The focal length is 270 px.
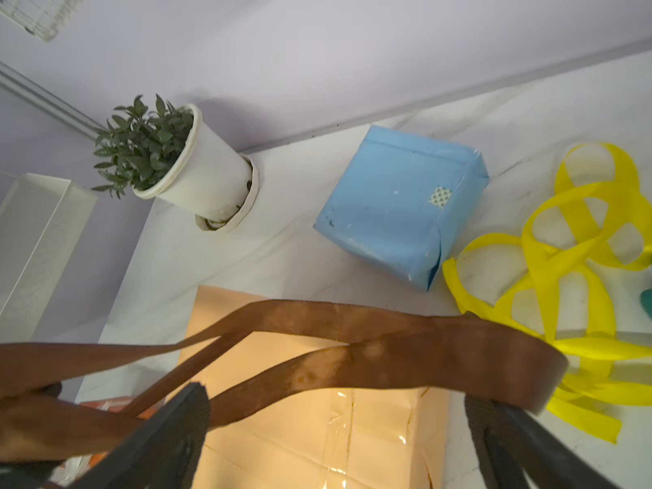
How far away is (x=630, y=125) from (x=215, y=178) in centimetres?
53.2

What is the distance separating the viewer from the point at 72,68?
0.512 metres

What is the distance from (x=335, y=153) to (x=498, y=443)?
42.8 cm

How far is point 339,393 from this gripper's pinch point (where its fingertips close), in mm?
104

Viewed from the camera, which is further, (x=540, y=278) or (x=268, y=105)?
(x=268, y=105)

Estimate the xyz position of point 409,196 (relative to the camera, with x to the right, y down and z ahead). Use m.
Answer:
(0.083, -0.045, 0.271)

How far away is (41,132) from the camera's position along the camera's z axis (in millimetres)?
596

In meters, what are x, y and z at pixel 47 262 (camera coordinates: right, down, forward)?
(-0.492, 0.029, 0.498)

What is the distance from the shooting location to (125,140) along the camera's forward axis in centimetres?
41.6

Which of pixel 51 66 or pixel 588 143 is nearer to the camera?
pixel 588 143

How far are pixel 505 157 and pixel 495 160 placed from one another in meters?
0.011

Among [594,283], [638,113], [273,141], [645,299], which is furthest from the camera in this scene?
[273,141]

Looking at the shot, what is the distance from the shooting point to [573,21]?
0.294 metres

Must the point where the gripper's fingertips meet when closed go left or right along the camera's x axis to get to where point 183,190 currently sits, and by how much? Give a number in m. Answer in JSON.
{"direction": "left", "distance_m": 0.230}

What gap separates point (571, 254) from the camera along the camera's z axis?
0.783 feet

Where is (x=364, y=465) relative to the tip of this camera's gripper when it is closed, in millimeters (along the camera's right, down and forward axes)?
(20, 76, 71)

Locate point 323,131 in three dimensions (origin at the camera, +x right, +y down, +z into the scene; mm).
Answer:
(-4, -198, 510)

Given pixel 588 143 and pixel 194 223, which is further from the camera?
pixel 194 223

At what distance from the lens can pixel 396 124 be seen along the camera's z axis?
0.409 m

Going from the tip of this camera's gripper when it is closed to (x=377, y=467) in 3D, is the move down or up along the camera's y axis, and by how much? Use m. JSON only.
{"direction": "down", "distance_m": 0.074}

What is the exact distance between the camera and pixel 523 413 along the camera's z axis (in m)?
0.075

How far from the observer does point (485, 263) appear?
28.8cm

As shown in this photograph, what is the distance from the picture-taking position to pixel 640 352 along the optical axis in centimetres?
20.1

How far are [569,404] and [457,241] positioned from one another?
16.1 cm

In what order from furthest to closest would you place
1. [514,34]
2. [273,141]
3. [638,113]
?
[273,141] → [514,34] → [638,113]

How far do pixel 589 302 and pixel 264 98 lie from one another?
51.3 cm

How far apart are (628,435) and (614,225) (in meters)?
0.156
